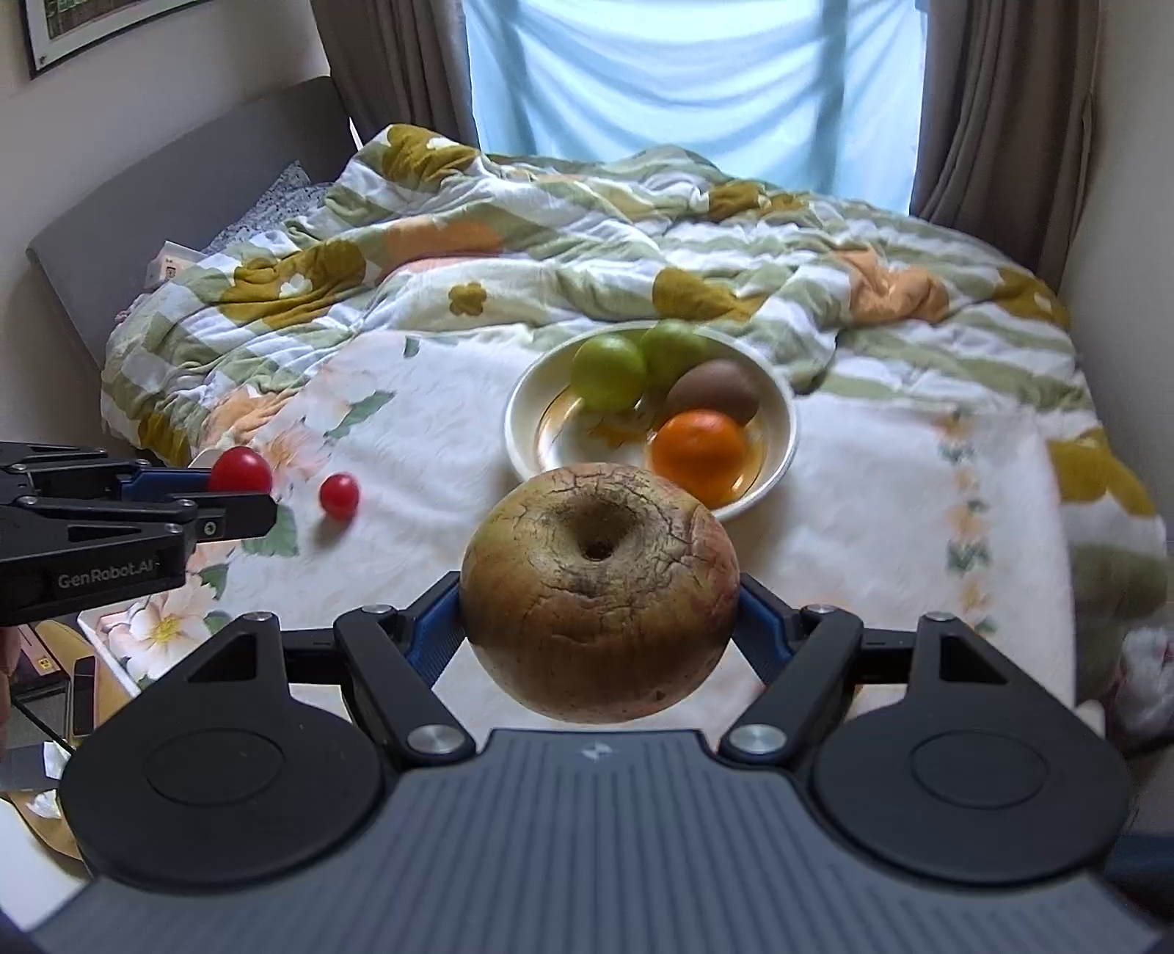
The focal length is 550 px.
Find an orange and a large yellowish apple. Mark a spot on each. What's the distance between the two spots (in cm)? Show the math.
Orange: pixel (698, 448), depth ~ 30.7 cm
Large yellowish apple: pixel (596, 581), depth ~ 10.8 cm
Offset across the image ~ 6.5 cm
Depth offset = 30.7 - 10.8 = 19.9 cm
Straight-line distance = sqrt(offset across the image**2 + depth offset**2) = sqrt(6.5**2 + 19.9**2) = 20.9 cm
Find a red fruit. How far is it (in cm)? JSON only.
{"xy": [340, 488], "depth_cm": 34.2}
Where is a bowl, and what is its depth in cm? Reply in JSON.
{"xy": [552, 432], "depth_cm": 38.2}
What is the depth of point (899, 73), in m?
0.970
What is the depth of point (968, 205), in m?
1.001
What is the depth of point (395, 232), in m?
0.926
